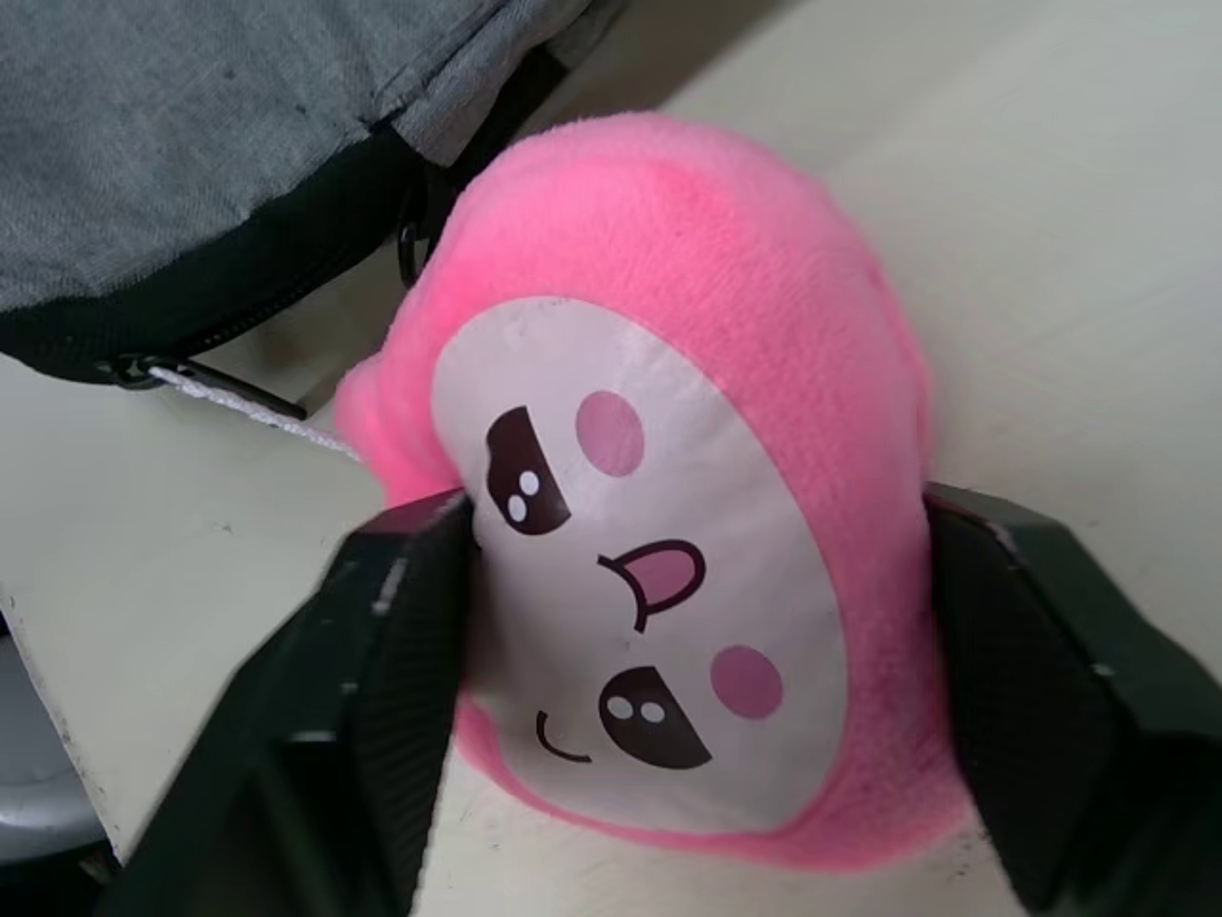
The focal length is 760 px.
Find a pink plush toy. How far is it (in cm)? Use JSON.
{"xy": [652, 348], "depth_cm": 7.6}
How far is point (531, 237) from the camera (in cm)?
8.5
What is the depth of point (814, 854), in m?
0.083
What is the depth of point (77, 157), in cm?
11.5
